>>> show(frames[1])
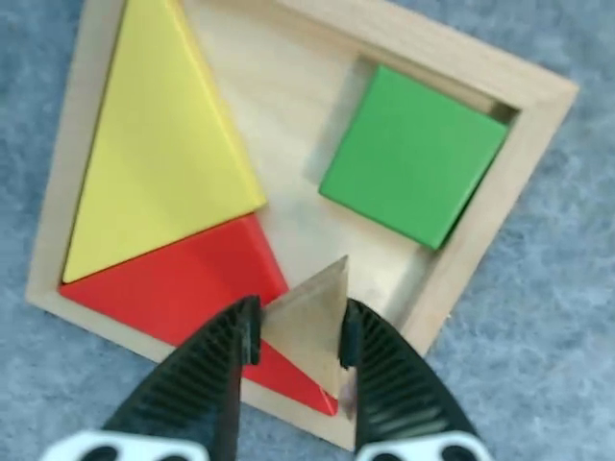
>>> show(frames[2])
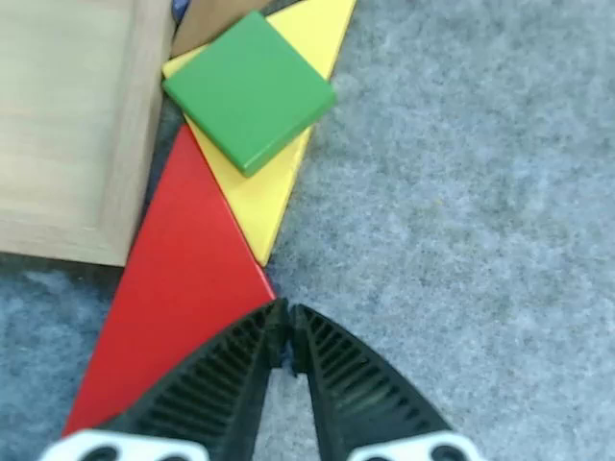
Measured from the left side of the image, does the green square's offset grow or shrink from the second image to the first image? Grow.
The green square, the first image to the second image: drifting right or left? Left.
